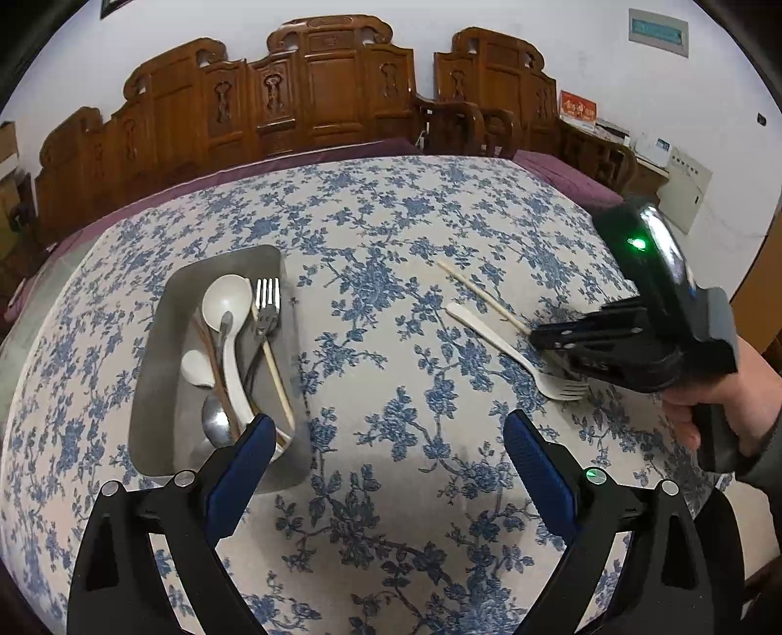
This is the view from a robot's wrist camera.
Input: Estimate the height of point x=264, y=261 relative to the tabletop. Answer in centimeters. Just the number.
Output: 3.9
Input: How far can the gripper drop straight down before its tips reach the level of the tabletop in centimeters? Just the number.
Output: 7.7
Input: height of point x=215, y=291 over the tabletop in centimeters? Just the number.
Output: 2.6
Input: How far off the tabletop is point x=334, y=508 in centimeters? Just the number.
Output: 0.0
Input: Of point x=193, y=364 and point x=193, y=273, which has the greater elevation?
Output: point x=193, y=273
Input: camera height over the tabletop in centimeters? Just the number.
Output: 19.9
